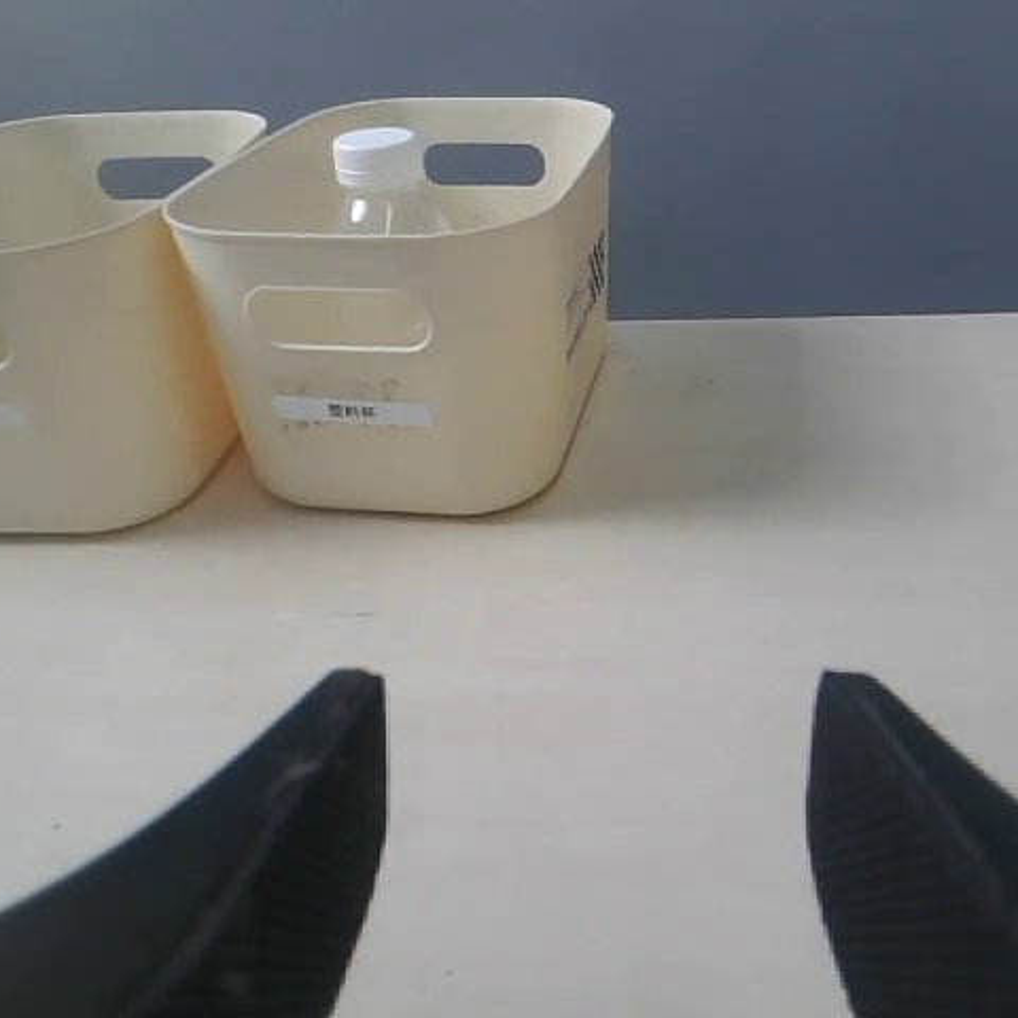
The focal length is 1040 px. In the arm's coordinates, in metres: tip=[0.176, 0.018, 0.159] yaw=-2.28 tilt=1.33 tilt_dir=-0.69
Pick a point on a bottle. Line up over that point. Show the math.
Bottle: pixel (380, 172)
Spot straight below the gripper: below the picture
Offset right in the picture ≈ -0.104 m
Offset up in the picture ≈ 0.389 m
Picture right, in the arm's axes = (cos(yaw), sin(yaw)) = (cos(-2.28), sin(-2.28)) = (-0.651, -0.759)
Picture up, in the arm's axes = (-sin(yaw), cos(yaw)) = (0.759, -0.651)
Move = offset right × picture right + offset up × picture up = -0.104 × (-0.651, -0.759) + 0.389 × (0.759, -0.651) = (0.363, -0.174) m
Target = tip + move = (0.176, 0.018) + (0.363, -0.174) = (0.539, -0.156) m
Length of the move = √(0.363² + (-0.174)²) = 0.403 m
Lined up before the move (within 0.02 m)? 0.403 ≥ 0.02, so no
